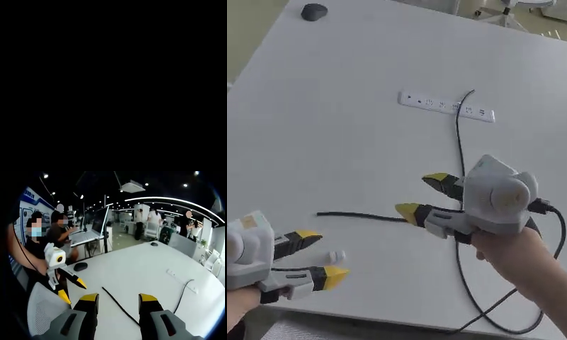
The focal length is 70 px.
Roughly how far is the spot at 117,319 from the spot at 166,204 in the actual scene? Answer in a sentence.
The vector from the spot at 117,319 to the spot at 166,204 has a length of 6088 millimetres.
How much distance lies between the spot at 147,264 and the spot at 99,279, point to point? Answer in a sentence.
The Euclidean distance from the spot at 147,264 to the spot at 99,279 measures 342 millimetres.
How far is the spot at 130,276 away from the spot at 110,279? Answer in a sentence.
distance from the spot at 130,276 to the spot at 110,279 is roughly 108 millimetres
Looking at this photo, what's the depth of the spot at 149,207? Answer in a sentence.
In camera coordinates, the spot at 149,207 has a depth of 4226 millimetres.
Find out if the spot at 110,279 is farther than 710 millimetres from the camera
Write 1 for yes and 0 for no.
0
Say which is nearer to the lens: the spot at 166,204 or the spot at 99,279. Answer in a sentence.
Looking at the spot at 166,204 and the spot at 99,279, what sits nearer the lens is the spot at 99,279.
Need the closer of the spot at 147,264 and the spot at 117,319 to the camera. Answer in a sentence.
The spot at 147,264 and the spot at 117,319 differ in depth, and the closer of them is the spot at 117,319.
